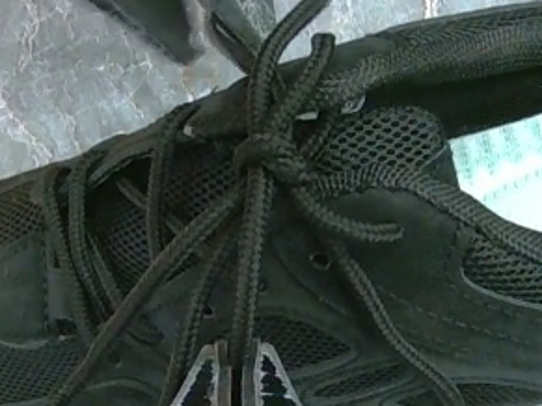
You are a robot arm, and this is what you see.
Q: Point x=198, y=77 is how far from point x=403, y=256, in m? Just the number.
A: 0.152
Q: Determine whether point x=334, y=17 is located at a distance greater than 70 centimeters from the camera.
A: Nope.
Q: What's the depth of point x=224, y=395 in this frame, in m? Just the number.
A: 0.114
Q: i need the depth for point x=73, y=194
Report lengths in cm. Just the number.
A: 16.6
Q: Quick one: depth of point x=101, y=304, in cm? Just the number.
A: 16.8
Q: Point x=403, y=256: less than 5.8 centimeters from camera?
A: Nope.
